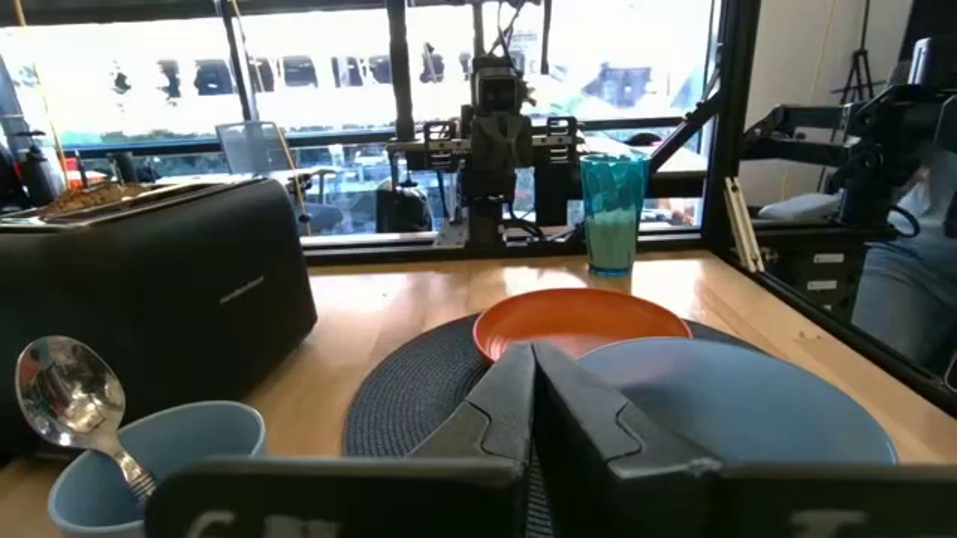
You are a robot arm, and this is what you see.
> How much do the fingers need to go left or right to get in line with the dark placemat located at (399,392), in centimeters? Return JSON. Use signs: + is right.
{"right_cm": -8.1}
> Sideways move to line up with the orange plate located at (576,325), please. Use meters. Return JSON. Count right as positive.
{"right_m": 0.088}
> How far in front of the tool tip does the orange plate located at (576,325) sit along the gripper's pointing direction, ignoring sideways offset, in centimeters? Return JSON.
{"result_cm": 37.1}
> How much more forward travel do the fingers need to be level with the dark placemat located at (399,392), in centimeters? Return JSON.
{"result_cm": 25.4}
